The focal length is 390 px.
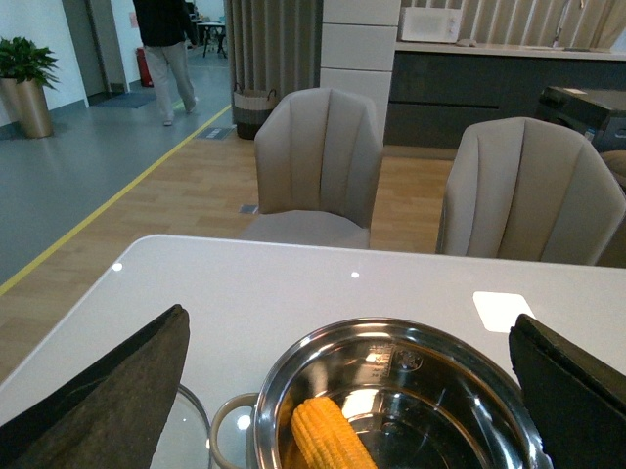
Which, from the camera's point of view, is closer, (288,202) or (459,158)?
(459,158)

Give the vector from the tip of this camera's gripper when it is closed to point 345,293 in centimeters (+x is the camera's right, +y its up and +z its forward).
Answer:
(5.0, -7.2, 58.2)

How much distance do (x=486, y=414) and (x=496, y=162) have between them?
0.88m

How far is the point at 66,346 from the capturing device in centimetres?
56.4

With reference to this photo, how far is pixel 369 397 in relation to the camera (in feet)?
1.40

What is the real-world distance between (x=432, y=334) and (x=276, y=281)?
36.4cm

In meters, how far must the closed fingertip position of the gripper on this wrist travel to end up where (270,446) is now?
0.25

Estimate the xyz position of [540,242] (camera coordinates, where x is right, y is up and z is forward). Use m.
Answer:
(0.674, -0.007, 1.143)

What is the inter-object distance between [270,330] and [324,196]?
996 millimetres

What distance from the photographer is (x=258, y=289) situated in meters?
0.69

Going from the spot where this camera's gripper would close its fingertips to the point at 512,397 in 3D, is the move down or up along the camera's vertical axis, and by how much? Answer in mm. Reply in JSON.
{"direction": "down", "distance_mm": 119}

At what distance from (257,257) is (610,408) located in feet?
2.37

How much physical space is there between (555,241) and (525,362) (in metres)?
1.21

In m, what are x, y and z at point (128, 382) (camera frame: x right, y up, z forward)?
(-0.034, -0.027, 0.072)

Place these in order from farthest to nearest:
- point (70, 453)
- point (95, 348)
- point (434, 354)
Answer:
point (95, 348)
point (434, 354)
point (70, 453)

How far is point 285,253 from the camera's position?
2.589 feet

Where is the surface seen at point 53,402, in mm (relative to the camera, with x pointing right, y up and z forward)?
(-44, -27, 66)

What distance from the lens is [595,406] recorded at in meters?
0.07

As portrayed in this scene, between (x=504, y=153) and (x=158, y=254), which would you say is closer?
(x=158, y=254)

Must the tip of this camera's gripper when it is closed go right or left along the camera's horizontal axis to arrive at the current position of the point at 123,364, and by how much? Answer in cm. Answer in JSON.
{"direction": "left", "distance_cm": 4.5}

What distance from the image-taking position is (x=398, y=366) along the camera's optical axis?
412mm

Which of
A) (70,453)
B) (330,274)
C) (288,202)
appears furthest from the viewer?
(288,202)

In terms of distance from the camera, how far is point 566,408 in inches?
3.16

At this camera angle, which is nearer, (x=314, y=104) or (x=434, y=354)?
(x=434, y=354)

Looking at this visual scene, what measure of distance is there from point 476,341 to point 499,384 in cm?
24.5

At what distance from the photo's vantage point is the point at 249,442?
1.055 ft

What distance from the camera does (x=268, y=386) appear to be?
1.146ft
